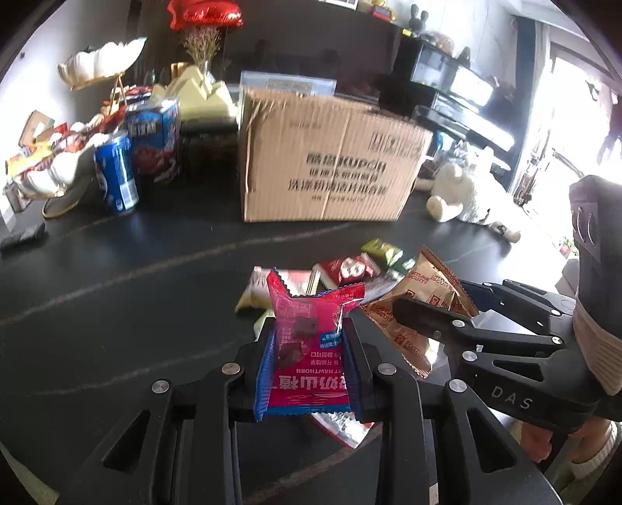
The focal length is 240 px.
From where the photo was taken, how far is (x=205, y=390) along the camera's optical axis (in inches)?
2.46

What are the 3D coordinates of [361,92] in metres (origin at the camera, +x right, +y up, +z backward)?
(0.385, 1.238, -1.362)

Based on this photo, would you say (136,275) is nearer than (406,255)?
Yes

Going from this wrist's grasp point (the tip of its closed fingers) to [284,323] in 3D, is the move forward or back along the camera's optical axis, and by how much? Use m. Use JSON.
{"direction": "back", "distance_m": 0.022}

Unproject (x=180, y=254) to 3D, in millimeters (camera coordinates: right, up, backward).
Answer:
(-141, 11, -237)

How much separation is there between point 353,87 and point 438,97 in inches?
23.58

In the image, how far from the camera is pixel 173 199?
302mm

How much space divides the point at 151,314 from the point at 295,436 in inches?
6.38

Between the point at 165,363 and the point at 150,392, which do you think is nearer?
the point at 150,392

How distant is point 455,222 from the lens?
1.346 ft

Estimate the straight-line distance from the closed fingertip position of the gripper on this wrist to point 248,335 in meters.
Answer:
0.084

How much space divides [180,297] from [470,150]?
773mm

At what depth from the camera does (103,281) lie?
0.189 meters

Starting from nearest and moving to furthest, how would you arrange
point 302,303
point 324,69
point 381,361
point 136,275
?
1. point 381,361
2. point 302,303
3. point 136,275
4. point 324,69

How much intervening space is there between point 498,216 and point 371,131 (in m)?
0.424

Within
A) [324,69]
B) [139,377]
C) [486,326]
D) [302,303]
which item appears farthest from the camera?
[324,69]

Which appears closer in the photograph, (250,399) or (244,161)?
(250,399)

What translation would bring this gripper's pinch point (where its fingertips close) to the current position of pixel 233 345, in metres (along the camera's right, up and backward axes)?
(-0.062, -0.033, -0.053)

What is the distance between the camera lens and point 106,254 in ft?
0.696

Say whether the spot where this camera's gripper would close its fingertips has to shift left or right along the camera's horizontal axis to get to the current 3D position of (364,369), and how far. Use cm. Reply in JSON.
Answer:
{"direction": "right", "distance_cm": 2.0}

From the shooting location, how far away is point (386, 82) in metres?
1.315

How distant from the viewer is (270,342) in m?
0.094

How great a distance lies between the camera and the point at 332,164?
0.252 meters

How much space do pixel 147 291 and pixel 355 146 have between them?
268 millimetres

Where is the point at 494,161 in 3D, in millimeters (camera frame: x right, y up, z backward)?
(1524, 845, -1372)

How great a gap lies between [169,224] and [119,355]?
0.575ft

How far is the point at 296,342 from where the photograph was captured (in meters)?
0.104
